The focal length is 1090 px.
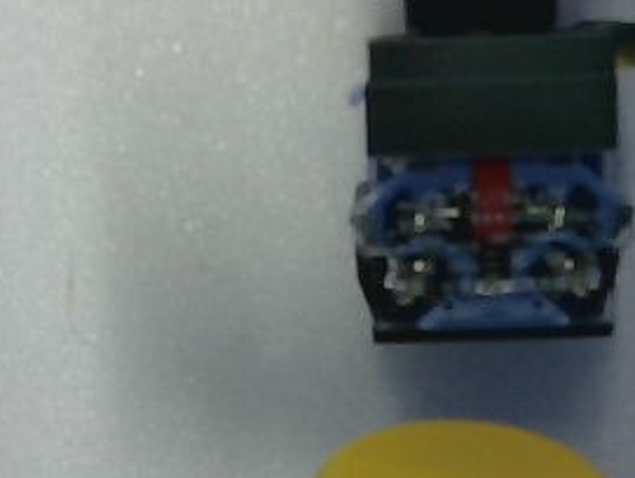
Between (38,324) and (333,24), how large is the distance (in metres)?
0.067

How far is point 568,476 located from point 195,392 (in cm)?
6.6

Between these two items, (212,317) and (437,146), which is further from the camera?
(212,317)

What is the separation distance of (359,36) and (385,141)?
3.4 cm

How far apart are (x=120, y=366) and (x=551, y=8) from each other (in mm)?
89

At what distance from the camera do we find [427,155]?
0.138 metres

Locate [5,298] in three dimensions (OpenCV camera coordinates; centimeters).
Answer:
(-5.0, 0.9, 17.7)

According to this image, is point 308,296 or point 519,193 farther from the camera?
point 308,296

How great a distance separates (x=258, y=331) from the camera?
17.5 centimetres

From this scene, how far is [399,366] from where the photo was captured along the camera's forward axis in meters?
0.174

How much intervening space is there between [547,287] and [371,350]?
0.041 meters

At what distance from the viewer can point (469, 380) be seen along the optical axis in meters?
0.174

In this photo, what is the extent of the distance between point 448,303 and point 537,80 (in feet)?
0.103

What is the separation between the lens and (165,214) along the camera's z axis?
0.173 metres

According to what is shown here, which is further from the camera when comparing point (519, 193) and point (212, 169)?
point (212, 169)

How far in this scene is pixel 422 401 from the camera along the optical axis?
0.175 m

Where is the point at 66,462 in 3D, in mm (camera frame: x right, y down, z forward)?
(-41, 36, 181)

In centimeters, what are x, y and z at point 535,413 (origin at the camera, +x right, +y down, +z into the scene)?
(3.5, 2.8, 17.4)

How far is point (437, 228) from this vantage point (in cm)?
14.1

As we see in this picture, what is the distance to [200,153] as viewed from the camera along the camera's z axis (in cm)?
17.1

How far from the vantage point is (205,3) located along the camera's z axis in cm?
16.7
